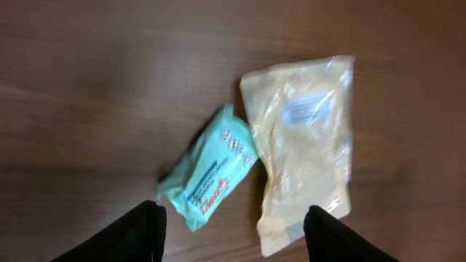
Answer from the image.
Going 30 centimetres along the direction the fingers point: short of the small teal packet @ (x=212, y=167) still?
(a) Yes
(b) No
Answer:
(b)
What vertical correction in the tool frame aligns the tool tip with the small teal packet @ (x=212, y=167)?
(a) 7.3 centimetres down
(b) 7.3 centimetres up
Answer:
(a)
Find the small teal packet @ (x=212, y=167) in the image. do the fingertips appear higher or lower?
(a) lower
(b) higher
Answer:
(a)
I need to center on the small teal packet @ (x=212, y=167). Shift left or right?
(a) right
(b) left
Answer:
(b)
